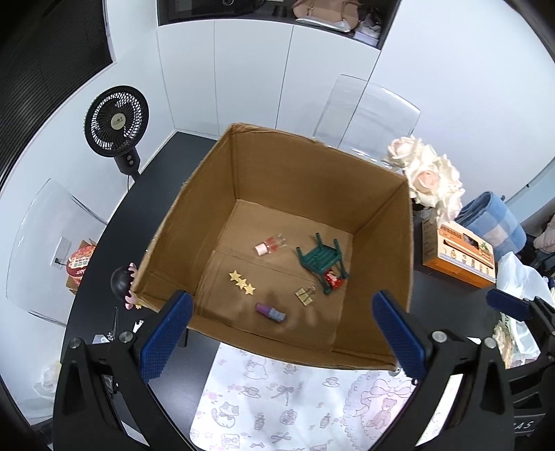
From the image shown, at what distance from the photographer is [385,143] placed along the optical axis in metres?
0.936

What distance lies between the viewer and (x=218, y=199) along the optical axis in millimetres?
355

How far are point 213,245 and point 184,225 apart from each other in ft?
0.457

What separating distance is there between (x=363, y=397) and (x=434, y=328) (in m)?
0.250

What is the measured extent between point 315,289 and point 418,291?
0.275 metres

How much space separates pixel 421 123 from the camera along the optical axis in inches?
33.90

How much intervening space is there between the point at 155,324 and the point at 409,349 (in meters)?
0.108

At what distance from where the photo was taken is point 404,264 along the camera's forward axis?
233 millimetres

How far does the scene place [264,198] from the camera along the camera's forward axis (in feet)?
1.417

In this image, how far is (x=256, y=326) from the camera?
0.352 meters

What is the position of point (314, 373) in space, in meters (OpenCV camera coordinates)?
(0.062, 0.270, 0.334)

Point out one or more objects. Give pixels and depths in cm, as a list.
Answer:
- box (302,173): 33.9 cm
- toy chair (321,258): 39.1 cm

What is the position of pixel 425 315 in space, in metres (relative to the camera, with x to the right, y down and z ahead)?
(0.351, 0.210, 0.405)

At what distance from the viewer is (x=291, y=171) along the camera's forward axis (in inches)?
13.39

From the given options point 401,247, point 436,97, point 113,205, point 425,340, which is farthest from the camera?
point 113,205

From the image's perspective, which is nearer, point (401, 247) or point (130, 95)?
point (401, 247)

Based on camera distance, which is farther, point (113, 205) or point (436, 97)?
point (113, 205)

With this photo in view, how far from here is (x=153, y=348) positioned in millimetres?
65
